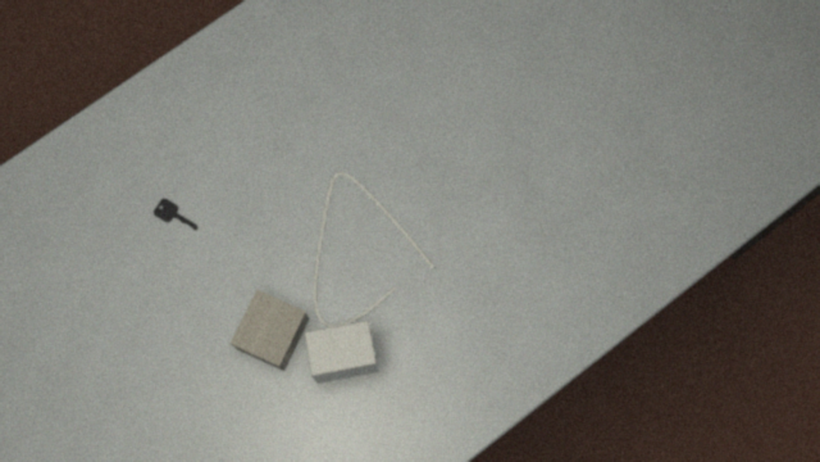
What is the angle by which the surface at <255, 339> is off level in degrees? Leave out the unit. 0
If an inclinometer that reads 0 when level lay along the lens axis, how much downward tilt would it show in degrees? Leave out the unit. 75
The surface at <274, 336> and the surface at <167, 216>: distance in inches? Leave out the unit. 7.7
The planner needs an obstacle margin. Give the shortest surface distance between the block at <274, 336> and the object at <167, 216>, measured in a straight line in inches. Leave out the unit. 4.2
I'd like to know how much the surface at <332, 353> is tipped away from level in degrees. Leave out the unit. 0
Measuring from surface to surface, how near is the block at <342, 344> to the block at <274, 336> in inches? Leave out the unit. 0.5
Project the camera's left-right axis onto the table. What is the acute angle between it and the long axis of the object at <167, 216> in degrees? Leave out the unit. 31
